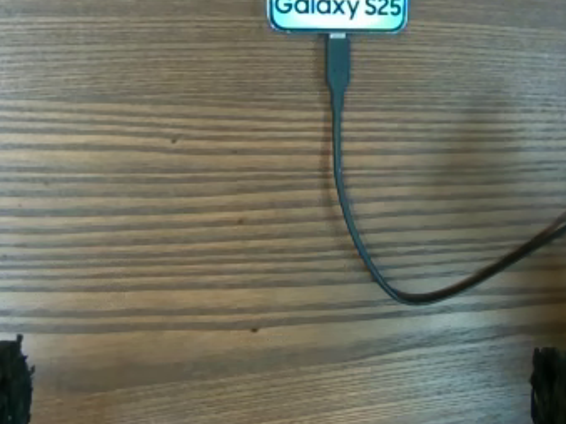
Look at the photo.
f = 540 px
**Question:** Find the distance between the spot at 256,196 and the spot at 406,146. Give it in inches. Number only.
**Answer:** 3.4

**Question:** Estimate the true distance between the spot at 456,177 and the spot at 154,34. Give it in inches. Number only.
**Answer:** 7.0

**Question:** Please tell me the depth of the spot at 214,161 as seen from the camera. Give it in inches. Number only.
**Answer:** 10.6

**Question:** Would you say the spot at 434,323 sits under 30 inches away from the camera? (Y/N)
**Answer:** Y.

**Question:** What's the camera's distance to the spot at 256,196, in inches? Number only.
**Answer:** 11.0

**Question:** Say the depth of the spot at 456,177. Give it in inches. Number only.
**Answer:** 11.8

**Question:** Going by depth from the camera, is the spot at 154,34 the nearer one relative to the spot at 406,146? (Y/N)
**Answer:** Y.

